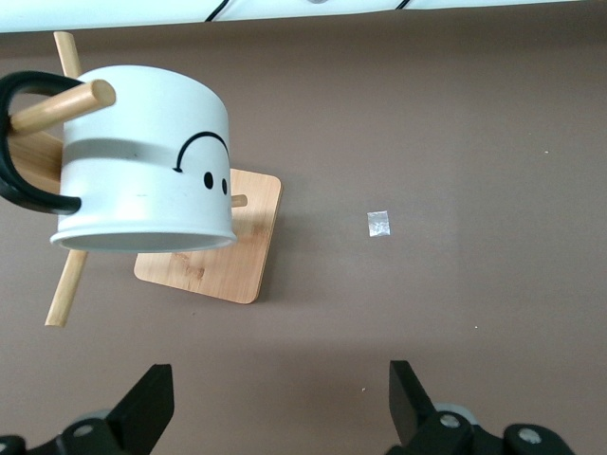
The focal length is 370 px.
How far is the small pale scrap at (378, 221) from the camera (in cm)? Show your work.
Actual size ≈ 2.9 cm
Endpoints: (377, 211), (380, 235)
Apparent size = √((380 − 377)² + (235 − 211)²) = 24 px
Depth = focal length × actual size ÷ apparent size = 370 × 2.9 ÷ 24 = 44.7 cm
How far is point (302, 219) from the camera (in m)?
0.457
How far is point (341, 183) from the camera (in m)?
0.457
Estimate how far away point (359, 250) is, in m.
0.443
